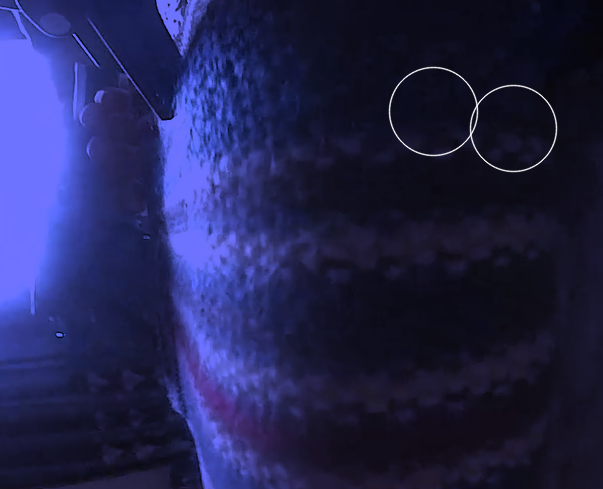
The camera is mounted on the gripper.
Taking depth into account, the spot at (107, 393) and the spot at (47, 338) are 0.5 meters apart.
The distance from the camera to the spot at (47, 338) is 2.1 meters.
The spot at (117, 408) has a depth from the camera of 2.2 meters.
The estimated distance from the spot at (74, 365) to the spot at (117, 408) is 0.3 meters.
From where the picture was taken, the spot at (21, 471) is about 1.9 meters away.
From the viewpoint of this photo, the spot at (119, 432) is 2.2 meters away.
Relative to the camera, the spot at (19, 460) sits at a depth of 1.9 meters.
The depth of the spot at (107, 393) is 2.2 meters.
